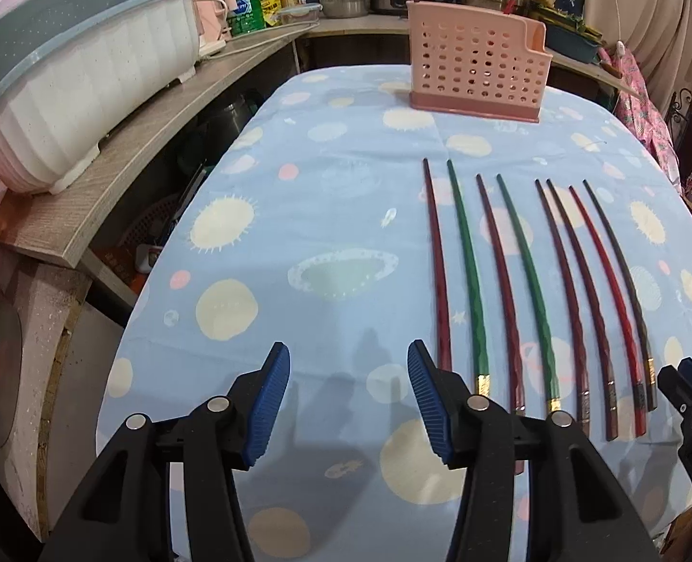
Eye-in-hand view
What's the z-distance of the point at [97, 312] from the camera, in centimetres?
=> Seen from the camera, the point at [97, 312] lies at a depth of 26.5 centimetres.
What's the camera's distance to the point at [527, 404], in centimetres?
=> The distance between the lens and the point at [527, 404] is 13.8 centimetres.
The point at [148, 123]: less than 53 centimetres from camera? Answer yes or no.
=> Yes.
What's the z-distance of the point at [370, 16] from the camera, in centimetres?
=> Along the camera's viewing axis, the point at [370, 16] is 69.7 centimetres out.
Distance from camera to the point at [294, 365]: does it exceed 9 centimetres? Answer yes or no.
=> Yes.
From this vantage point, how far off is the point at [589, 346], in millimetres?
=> Seen from the camera, the point at [589, 346] lies at a depth of 147 millimetres.
